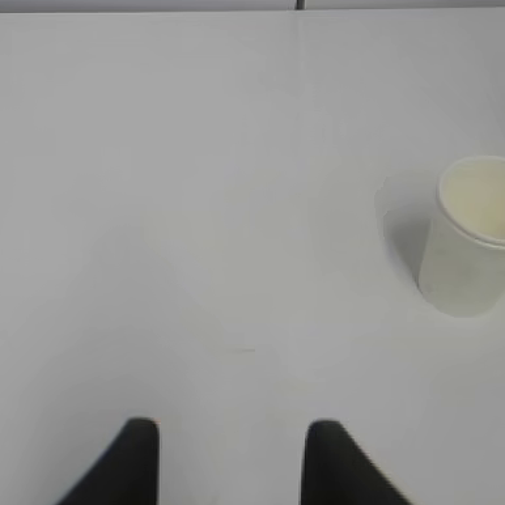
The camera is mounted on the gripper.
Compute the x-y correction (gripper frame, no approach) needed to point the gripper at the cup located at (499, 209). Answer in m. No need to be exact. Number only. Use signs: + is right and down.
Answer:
[+0.17, +0.03]
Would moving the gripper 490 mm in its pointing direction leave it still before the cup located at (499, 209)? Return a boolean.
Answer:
False
